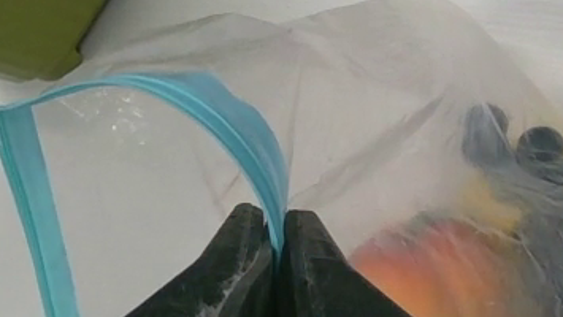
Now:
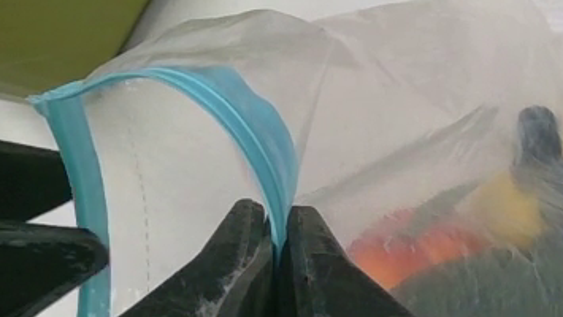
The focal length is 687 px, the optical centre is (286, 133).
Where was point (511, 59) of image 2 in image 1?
[460, 56]
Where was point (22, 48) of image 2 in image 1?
out of view
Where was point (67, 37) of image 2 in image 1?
[35, 12]
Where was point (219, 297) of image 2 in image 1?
on the gripper
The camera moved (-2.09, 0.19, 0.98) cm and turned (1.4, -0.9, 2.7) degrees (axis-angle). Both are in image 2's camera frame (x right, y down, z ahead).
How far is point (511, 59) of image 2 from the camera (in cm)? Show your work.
Same point in image 1: (460, 56)
Lens distortion: small
Without the rotation = (460, 56) rotated by (-1.4, 0.9, -2.7) degrees = (468, 64)
Disparity in x = 468 - 511 = -43 px
Pixels from centre = 468 - 286 = 182 px
Depth = (focal length * move right - pixels from centre * move ahead) / disparity = (687 * (-2.09) - 182 * 0.98) / (-43) = (-1435.83 - 178.36) / (-43) = -1614.19 / (-43) = 37.5 cm
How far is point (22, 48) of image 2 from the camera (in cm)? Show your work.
Same point in image 1: out of view, so can't triangulate
Depth: about 48.8 cm
